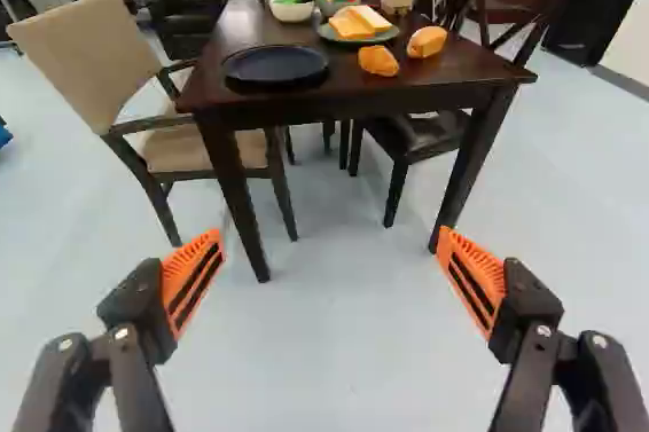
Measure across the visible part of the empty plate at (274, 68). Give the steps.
True span ≈ 23.2 cm
Opposite edges: (224, 71), (328, 65)
Apparent span = sqrt((328 - 224)^2 + (71 - 65)^2) = 104 px
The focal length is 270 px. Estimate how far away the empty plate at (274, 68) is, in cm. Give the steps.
Distance from the camera = focal length * true span / apparent span = 270 * 23.2 / 104 = 60.2 cm
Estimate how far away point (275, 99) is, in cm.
54.1
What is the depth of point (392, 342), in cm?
83.3
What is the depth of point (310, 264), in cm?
101.8
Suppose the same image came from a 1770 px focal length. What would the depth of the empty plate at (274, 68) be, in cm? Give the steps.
Distance from the camera = focal length * true span / apparent span = 1770 * 23.2 / 104 = 394.8 cm
